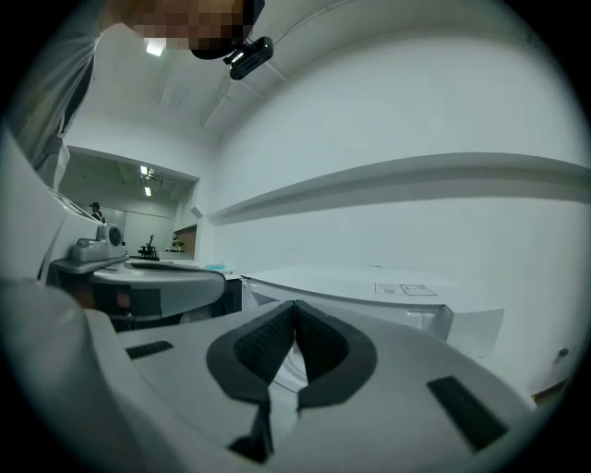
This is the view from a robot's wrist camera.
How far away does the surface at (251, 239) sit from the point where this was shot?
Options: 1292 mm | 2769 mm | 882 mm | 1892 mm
1292 mm
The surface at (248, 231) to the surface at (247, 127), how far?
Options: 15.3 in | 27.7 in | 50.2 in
50.2 in
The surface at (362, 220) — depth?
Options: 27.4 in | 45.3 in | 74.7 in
27.4 in
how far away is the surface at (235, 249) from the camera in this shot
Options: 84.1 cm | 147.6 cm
147.6 cm
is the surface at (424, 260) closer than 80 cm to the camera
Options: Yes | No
Yes
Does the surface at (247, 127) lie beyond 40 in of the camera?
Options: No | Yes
Yes
